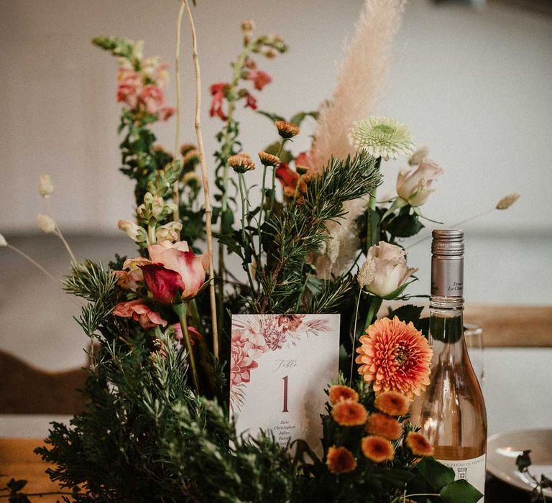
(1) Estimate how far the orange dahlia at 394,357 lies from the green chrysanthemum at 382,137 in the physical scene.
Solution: Roughly 205 millimetres
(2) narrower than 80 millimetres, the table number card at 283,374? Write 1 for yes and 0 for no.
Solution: 0
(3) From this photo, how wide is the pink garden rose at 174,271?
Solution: Roughly 56 millimetres
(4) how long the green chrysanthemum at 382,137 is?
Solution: Roughly 61 millimetres
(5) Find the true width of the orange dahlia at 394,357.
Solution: Roughly 74 millimetres
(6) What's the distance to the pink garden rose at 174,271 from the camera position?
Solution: Roughly 658 millimetres
